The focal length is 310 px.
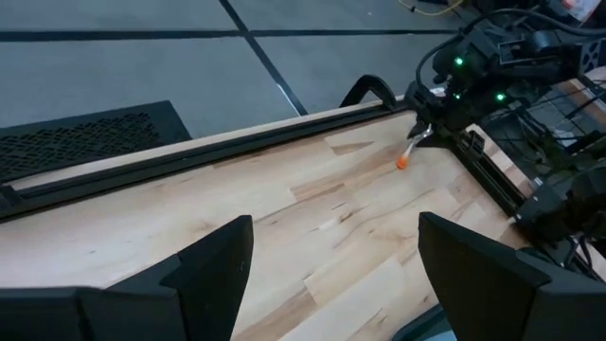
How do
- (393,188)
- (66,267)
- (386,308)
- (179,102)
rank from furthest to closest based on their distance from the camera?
(179,102) → (393,188) → (386,308) → (66,267)

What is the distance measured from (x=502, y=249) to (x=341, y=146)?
1.588 feet

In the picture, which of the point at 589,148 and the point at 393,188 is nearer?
the point at 393,188

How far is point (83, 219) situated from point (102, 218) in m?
0.017

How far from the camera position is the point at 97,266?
0.989 feet

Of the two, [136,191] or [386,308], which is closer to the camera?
[136,191]

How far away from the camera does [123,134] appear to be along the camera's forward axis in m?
0.710

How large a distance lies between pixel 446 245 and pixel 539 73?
0.450 meters

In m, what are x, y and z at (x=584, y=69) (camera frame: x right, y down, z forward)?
(0.351, -0.131, 0.383)

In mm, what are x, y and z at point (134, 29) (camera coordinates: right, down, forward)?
(-1068, -899, 1894)

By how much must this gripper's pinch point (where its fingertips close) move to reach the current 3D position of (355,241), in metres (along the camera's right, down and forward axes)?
(0.062, 0.078, 0.334)

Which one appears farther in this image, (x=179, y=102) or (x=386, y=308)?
(x=179, y=102)

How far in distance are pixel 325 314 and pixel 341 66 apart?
102.80 inches

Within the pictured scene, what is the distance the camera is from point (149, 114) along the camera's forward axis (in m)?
0.768

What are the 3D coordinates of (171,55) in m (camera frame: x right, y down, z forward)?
(-0.845, -0.746, 1.918)

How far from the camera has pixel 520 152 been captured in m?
2.587

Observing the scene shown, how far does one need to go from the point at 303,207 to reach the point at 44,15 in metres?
2.092

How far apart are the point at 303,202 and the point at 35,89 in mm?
1612

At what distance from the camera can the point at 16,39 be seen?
60.29 inches

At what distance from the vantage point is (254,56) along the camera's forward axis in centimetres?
227.4

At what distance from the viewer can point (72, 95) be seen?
145.5 centimetres

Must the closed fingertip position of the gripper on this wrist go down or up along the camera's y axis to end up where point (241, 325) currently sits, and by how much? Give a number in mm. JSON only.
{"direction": "down", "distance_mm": 141}

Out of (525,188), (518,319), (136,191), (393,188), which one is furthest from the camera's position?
(525,188)

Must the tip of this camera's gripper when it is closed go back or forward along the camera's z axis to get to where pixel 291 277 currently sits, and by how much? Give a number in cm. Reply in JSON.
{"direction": "forward", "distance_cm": 26.5}

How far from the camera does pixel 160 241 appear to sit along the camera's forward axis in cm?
33.8

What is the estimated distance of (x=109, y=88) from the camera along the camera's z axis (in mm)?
1569

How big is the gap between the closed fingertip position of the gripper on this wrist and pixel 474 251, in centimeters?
4.7
